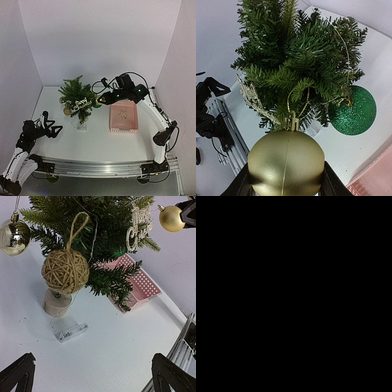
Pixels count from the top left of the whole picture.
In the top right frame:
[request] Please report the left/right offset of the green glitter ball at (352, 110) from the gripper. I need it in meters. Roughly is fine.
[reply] 0.09m to the right or so.
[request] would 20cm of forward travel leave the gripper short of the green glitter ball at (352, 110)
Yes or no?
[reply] no
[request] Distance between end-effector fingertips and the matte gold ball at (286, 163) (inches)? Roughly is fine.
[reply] Roughly 1in.
